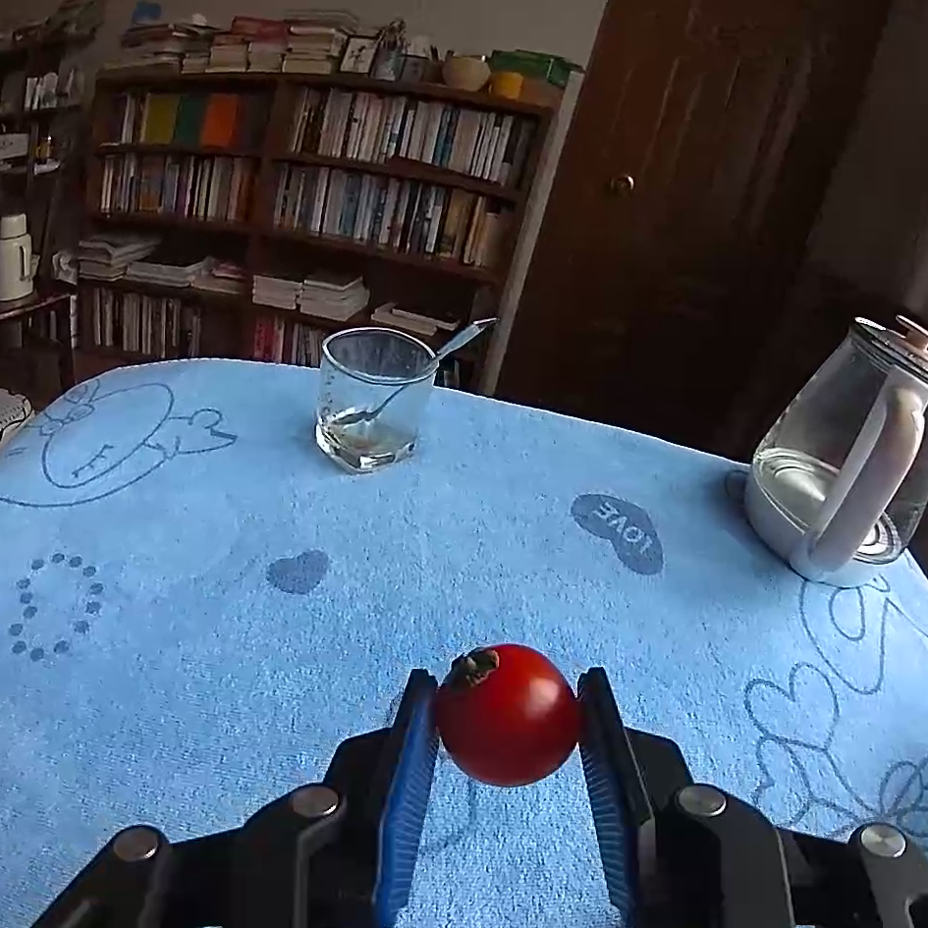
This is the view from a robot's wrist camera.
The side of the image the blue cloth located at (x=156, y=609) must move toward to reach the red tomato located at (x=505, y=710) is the right.
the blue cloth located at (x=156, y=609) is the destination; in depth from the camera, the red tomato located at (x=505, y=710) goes farther
